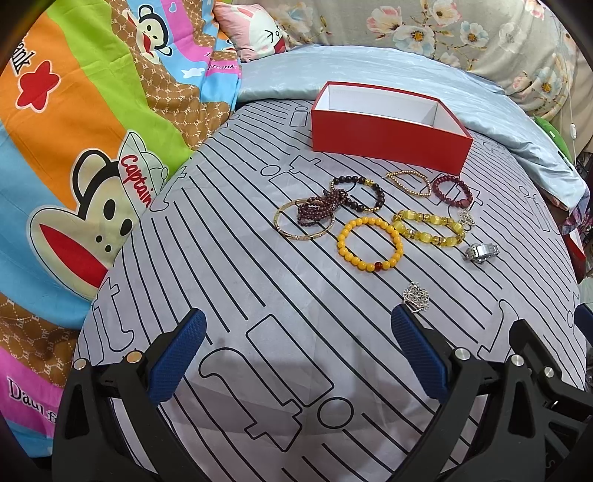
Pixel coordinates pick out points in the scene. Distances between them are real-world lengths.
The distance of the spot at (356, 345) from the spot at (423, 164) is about 26.1 centimeters.
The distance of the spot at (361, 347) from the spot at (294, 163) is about 23.9 centimeters.
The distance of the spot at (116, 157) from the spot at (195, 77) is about 35.0 centimeters.
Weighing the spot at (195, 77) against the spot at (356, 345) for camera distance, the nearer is the spot at (356, 345).
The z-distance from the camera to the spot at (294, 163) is 29.6 centimeters.
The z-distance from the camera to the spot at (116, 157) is 21.1 centimeters.
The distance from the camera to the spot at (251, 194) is 26.4 centimeters.
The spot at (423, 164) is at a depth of 27.6 centimeters.
